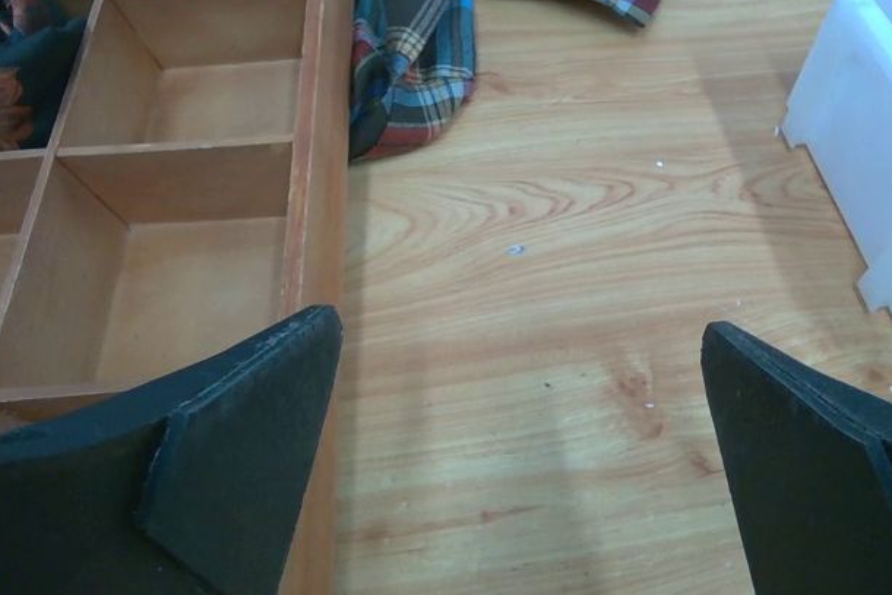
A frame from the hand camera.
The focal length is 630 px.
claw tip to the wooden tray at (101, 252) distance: 17.8 cm
